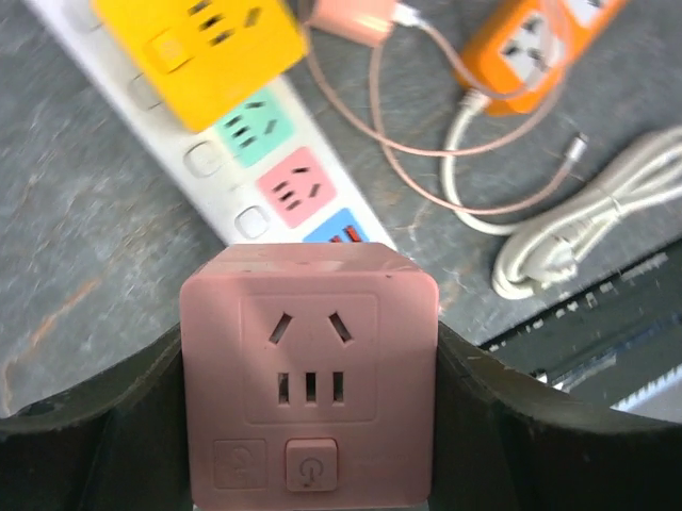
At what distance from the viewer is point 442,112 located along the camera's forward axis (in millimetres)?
301

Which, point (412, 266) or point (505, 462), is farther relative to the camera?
point (412, 266)

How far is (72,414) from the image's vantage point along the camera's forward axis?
2.56 inches

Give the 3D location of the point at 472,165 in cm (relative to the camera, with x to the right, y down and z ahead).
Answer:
(8.9, -6.1, 31.7)

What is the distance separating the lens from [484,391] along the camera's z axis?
83 millimetres

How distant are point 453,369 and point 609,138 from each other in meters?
0.32

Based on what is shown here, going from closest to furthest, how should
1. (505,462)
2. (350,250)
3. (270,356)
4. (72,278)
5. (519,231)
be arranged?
(505,462) → (270,356) → (350,250) → (72,278) → (519,231)

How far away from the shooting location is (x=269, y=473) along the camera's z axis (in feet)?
0.35

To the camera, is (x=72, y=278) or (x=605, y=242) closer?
(x=72, y=278)

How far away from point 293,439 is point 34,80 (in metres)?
0.23

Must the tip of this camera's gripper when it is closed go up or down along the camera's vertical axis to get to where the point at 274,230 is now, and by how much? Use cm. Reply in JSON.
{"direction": "up", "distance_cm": 3.3}

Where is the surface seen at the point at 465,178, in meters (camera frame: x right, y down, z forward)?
(0.084, -0.052, 0.317)

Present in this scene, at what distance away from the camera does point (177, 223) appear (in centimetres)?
26.6

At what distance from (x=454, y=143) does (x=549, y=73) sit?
2.62 inches

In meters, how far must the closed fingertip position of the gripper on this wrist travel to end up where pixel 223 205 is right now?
0.12

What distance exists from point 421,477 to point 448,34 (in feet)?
0.87

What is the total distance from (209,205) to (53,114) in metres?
0.10

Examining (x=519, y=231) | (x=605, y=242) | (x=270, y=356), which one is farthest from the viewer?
(x=605, y=242)

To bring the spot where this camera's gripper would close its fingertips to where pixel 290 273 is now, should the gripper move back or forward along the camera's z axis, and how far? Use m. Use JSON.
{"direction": "back", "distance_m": 0.046}

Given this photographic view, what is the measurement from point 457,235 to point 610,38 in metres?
0.17

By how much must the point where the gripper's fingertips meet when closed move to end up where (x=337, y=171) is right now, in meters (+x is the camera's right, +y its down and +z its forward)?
(0.007, -0.066, 0.110)

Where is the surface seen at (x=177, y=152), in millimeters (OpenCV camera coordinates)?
(-83, -52, 229)

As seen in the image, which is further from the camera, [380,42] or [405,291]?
[380,42]

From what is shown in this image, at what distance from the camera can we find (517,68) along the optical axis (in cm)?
27.6

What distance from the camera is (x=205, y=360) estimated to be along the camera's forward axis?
0.333 feet

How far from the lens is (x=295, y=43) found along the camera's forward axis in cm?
18.1

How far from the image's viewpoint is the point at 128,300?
26.8 centimetres
